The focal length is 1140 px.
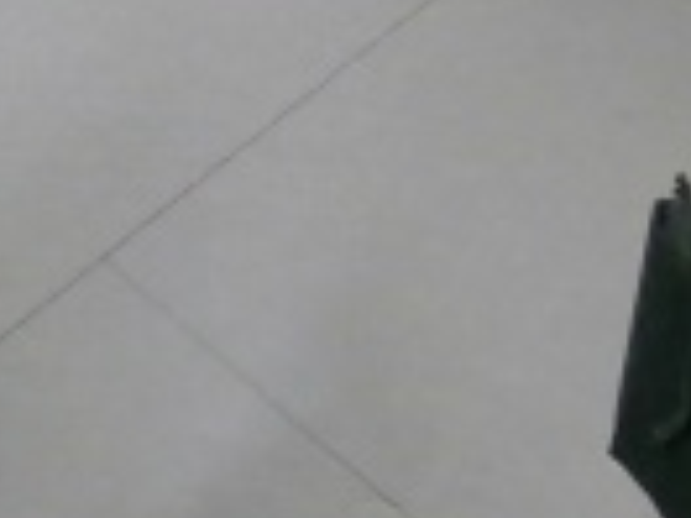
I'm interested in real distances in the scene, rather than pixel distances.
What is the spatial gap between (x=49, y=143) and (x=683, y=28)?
0.107m

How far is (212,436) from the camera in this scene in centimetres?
14.6

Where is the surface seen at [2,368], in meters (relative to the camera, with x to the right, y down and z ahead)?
(-0.046, 0.015, 0.148)

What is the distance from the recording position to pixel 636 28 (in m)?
0.200

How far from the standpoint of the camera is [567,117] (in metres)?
0.187

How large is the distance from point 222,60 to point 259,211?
31mm

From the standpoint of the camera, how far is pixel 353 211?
17.1cm

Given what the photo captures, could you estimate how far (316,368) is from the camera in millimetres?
154

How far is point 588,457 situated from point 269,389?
0.141ft

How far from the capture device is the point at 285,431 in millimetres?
148

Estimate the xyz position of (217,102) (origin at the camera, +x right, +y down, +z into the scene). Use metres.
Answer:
(-0.020, -0.024, 0.180)

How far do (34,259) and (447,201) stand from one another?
61 mm

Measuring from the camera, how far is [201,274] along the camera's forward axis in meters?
0.161

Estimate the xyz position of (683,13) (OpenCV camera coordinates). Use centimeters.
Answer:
(5.6, -4.1, 20.3)

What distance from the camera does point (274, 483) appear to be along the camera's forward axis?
0.472ft

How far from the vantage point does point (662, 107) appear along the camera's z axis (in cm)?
19.0
